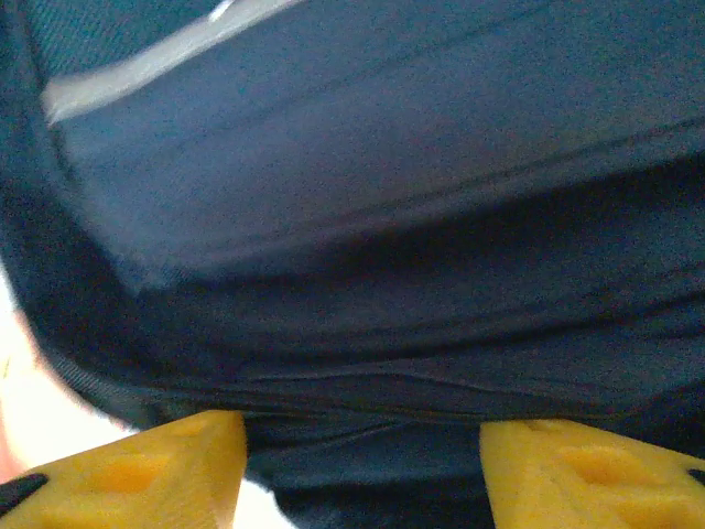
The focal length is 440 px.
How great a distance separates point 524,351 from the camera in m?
0.082

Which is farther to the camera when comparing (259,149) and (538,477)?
(259,149)

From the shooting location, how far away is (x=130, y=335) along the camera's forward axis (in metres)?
0.095

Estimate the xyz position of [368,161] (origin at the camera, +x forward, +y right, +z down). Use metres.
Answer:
(0.082, 0.003, -0.020)

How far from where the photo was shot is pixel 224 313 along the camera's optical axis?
9.3 cm

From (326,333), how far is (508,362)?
0.036 meters

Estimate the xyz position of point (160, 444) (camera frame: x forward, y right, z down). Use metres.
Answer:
(0.073, -0.033, 0.030)

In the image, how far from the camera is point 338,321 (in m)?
0.087

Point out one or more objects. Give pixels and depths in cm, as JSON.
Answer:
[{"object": "large navy-blue fabric backpack", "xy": [364, 198], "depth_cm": 8.2}]

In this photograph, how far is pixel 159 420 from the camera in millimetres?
91

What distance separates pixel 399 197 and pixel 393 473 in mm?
57

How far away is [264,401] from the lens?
0.086 meters

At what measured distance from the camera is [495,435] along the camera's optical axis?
83 mm

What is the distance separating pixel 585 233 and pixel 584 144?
0.015 meters

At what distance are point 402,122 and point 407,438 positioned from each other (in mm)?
63

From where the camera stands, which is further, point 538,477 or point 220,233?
point 220,233

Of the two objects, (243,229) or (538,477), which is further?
(243,229)

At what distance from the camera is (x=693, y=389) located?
76mm
